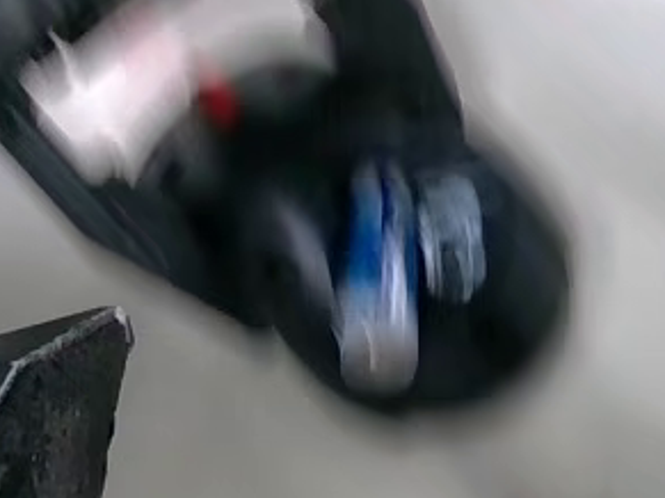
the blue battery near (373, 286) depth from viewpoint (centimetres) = 16.6
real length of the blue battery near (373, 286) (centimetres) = 4.5
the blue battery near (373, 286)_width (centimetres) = 1.5
